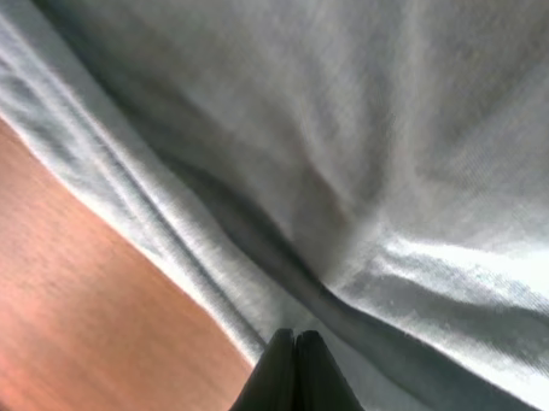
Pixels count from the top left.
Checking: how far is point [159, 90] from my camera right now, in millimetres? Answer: ~113 millimetres
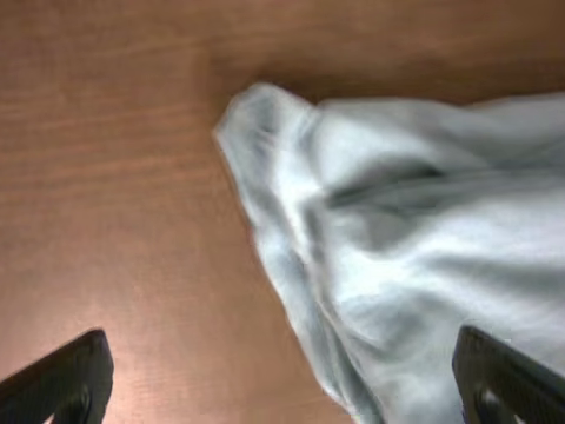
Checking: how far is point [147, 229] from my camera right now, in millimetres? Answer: ~192 millimetres
